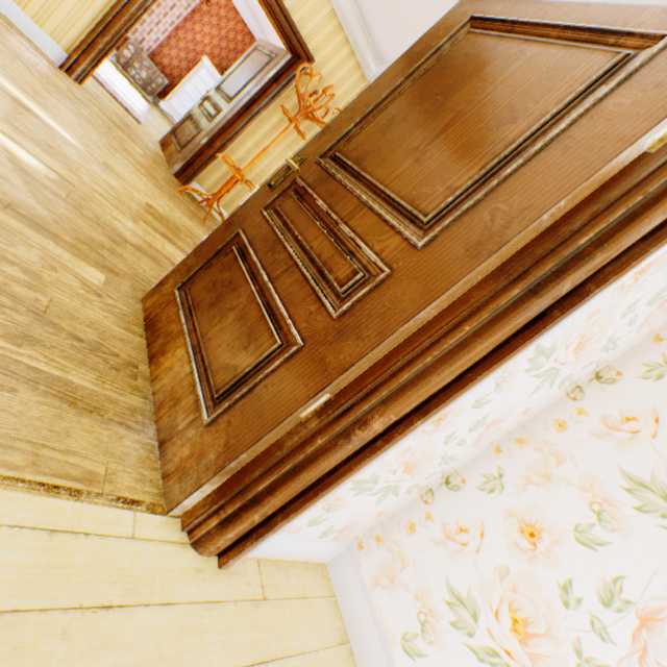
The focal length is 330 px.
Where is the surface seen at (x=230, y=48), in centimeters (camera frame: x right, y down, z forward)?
(-257, -714, 835)

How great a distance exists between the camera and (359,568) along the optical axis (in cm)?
158

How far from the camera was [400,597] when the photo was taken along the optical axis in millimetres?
1434

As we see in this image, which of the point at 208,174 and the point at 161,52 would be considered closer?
the point at 208,174

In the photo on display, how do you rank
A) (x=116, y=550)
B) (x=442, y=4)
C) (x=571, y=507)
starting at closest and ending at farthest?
(x=116, y=550) → (x=571, y=507) → (x=442, y=4)

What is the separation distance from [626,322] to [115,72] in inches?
350

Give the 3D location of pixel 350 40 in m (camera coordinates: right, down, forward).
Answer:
(0.23, -3.89, 4.43)

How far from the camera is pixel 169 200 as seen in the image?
12.1 feet

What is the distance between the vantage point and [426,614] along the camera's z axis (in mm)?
1356

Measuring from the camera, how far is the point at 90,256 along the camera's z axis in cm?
178

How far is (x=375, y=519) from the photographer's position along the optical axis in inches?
62.6

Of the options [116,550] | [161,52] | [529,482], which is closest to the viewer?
[116,550]

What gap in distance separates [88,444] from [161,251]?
188 centimetres

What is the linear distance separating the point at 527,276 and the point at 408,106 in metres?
0.97

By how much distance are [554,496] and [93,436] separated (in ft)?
5.66

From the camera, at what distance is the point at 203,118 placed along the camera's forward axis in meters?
4.91

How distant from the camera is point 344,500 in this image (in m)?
1.34

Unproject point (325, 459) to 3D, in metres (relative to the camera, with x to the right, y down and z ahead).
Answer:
(-0.02, 0.40, 1.06)

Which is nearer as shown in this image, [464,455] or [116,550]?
[116,550]

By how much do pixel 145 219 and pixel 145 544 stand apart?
8.39 ft

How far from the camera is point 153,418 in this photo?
138 centimetres

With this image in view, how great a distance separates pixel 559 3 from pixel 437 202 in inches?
37.5

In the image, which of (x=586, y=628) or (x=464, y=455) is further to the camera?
(x=464, y=455)
